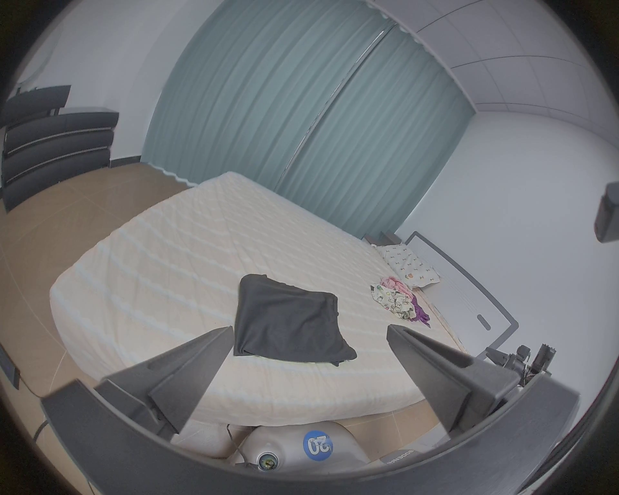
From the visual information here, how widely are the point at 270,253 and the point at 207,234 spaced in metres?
0.243

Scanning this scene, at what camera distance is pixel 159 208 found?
430 millimetres

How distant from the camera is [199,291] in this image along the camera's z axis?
1.120 feet

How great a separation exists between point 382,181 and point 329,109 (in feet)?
3.259

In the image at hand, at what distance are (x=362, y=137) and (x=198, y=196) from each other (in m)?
1.662

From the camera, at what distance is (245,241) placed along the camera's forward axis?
0.608m

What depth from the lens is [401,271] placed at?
1.425 metres

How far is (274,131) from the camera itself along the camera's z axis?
143.8 centimetres

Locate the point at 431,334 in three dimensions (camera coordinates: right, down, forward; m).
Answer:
(0.760, 0.541, 0.819)

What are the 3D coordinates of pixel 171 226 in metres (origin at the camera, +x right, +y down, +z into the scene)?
(-0.426, -0.066, 0.427)

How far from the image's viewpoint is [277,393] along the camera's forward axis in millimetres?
258

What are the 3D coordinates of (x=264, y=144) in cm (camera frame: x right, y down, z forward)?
(-44.3, -103.2, 149.2)

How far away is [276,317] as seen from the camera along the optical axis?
0.386 m

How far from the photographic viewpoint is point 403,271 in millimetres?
1415

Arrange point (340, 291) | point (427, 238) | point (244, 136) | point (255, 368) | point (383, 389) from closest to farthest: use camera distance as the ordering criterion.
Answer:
point (255, 368)
point (383, 389)
point (340, 291)
point (244, 136)
point (427, 238)

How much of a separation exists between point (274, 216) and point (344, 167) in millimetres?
1149

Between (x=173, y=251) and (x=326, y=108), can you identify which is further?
(x=326, y=108)

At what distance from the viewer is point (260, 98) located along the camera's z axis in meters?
1.244

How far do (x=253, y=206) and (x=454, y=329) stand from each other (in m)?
1.774

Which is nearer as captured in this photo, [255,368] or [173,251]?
[255,368]

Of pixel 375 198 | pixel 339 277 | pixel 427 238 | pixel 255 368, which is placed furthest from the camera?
pixel 375 198

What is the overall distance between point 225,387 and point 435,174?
2.692 m

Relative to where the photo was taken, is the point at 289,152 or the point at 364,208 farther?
the point at 364,208
